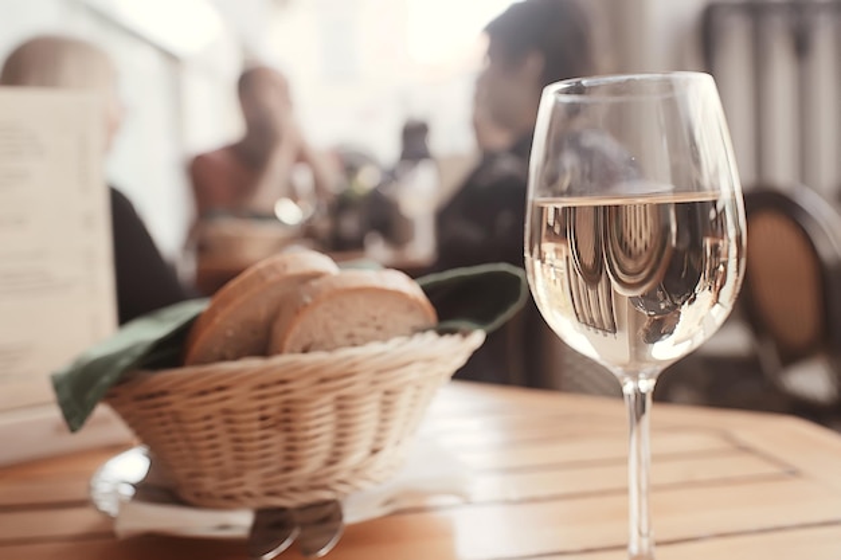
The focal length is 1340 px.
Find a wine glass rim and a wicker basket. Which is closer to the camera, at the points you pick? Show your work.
Wine glass rim: at (610, 79), depth: about 58.0 cm
Wicker basket: at (289, 421), depth: about 64.1 cm
Comparison: 58.0 < 64.1
Closer: wine glass rim
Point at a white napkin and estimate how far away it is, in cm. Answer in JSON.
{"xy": [356, 508], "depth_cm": 66.5}
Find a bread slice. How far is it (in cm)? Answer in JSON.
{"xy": [351, 312], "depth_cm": 67.2}
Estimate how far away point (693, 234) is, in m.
0.569
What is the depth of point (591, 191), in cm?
58.9
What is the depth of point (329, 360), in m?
0.623
